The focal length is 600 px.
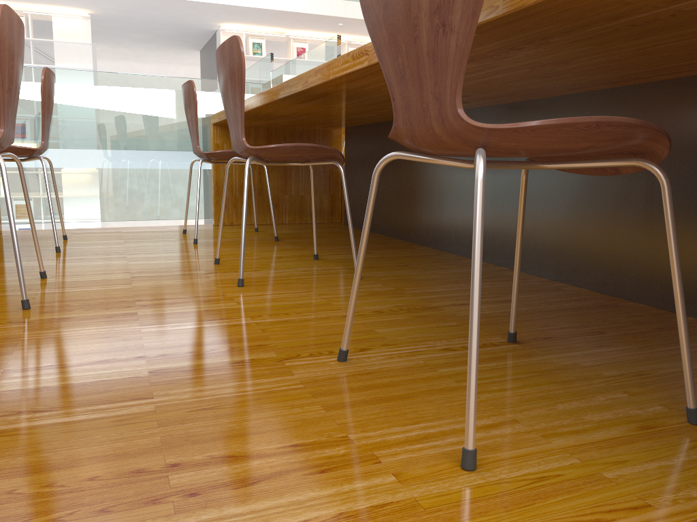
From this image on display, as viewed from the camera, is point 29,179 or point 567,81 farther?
point 29,179

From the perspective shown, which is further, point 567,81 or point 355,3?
point 355,3

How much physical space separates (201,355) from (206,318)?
0.27 m

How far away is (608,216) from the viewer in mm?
1642

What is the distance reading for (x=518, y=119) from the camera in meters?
1.98

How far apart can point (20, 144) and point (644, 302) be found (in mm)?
2842

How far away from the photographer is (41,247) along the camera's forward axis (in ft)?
7.97

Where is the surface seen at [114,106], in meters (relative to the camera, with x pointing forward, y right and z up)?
(3.12, -1.21, 0.80)

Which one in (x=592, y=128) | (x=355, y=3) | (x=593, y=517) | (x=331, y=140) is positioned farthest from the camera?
(x=355, y=3)

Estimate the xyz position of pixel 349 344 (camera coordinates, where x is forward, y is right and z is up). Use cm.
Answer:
(117, 0, -16)

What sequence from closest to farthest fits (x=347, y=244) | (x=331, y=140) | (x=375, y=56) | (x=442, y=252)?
(x=375, y=56)
(x=442, y=252)
(x=347, y=244)
(x=331, y=140)

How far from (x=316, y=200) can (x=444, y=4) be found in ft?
9.42

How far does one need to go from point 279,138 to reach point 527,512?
3.05m

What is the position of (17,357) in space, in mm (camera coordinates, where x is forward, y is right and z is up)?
(1063, -583, -171)

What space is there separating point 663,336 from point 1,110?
157 cm

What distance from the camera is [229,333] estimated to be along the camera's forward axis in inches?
48.6

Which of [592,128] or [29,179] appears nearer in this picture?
[592,128]

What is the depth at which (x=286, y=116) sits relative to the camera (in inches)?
107

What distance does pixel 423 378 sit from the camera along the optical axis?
0.99 metres

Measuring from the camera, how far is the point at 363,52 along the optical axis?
1.33m

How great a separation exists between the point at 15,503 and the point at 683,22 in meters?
1.06

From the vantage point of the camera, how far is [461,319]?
1369 mm

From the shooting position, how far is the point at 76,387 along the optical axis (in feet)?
3.04
